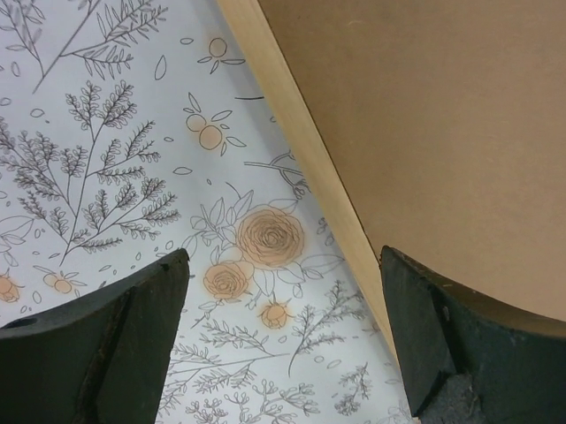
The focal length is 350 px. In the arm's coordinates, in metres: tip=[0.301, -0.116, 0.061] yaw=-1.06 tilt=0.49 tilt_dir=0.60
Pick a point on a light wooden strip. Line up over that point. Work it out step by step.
Light wooden strip: pixel (244, 17)
Going straight down, the gripper lands at: (288, 216)
Gap right in the image: about -0.018 m
Gap up in the image: about 0.096 m
Image right, in the arm's axes = (cos(yaw), sin(yaw)) = (cos(-1.06), sin(-1.06)) = (0.489, -0.872)
Image up, in the arm's axes = (-sin(yaw), cos(yaw)) = (0.872, 0.489)
Move = gap right * image right + gap up * image up = -0.018 * (0.489, -0.872) + 0.096 * (0.872, 0.489) = (0.075, 0.063) m
Target = tip + move = (0.301, -0.116) + (0.075, 0.063) = (0.376, -0.053) m
Length of the move = sqrt(0.075^2 + 0.063^2) = 0.098 m
Lined up before the move (within 0.02 m)? 0.098 >= 0.02, so no
